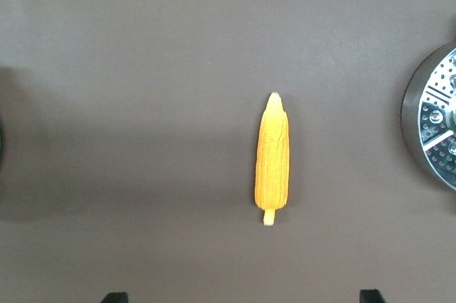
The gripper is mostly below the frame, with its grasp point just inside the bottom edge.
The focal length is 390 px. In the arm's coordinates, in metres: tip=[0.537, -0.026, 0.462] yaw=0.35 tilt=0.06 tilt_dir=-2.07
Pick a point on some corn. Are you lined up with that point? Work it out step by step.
Corn: pixel (272, 160)
Spot straight below the gripper: (275, 150)
Gap right in the image ≈ -0.003 m
Gap up in the image ≈ -0.015 m
Image right, in the arm's axes = (cos(yaw), sin(yaw)) = (cos(0.35), sin(0.35)) = (0.939, 0.343)
Image up, in the arm's axes = (-sin(yaw), cos(yaw)) = (-0.343, 0.939)
Move = gap right × image right + gap up × image up = -0.003 × (0.939, 0.343) + (-0.015) × (-0.343, 0.939) = (0.002, -0.015) m
Goal = tip + move = (0.537, -0.026) + (0.002, -0.015) = (0.539, -0.041) m
Distance to move = √(0.002² + (-0.015)²) = 0.015 m
Lined up (within 0.02 m)? 0.015 < 0.02, so yes
